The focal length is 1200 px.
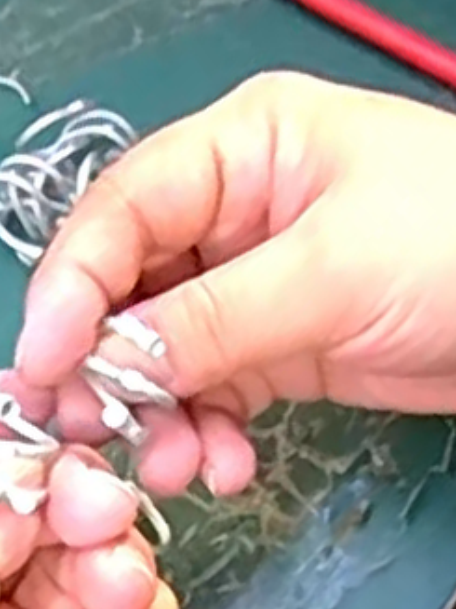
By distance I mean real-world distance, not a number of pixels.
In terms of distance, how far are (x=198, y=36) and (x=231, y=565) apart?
0.542ft

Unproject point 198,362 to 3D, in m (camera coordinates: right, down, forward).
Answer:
(-0.006, 0.012, 0.240)

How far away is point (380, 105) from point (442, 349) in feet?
0.170

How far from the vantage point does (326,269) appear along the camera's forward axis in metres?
0.230

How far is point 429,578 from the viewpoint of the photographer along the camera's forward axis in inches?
12.05

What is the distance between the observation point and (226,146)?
244 millimetres

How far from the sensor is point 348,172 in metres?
0.238

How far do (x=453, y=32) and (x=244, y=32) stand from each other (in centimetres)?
6.4

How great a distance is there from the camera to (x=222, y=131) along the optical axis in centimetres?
24.4

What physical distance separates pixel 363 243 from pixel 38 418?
0.075m

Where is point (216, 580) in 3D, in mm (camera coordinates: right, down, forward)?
(-3, 72, 312)

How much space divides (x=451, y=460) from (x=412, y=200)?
0.105 m

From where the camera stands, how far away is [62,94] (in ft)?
1.234

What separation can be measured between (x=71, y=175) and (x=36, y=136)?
0.017m

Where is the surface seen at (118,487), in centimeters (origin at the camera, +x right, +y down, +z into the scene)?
(-2.1, 3.5, 22.9)

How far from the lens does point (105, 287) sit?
0.791 feet

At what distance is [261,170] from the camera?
0.804ft

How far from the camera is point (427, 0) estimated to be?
37.9cm
